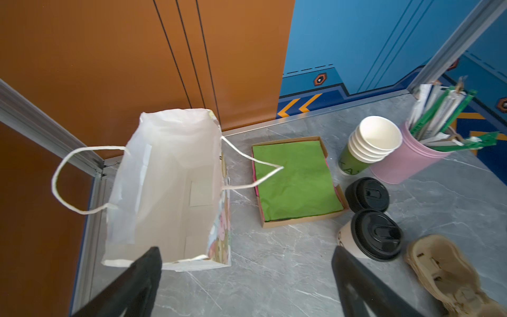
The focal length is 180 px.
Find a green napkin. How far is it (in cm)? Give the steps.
Location: (298, 194)
Edge pixels: (292, 142), (303, 216)
Apparent span = √((303 - 292)² + (216 - 142)²) = 75 px
Real span ≈ 19.5 cm
Depth = focal length × real span / apparent span = 180 × 19.5 / 75 = 46.8 cm
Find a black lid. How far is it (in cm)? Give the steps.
Location: (377, 233)
Edge pixels: (362, 251), (389, 218)
Apparent span = √((389 - 362)² + (251 - 218)²) = 43 px
Real span ≈ 8.2 cm
Depth = focal length × real span / apparent span = 180 × 8.2 / 43 = 34.3 cm
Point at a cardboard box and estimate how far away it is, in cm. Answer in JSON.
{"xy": [273, 223], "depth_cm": 41.5}
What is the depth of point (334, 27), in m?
0.442
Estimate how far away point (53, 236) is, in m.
0.404
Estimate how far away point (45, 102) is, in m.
0.393
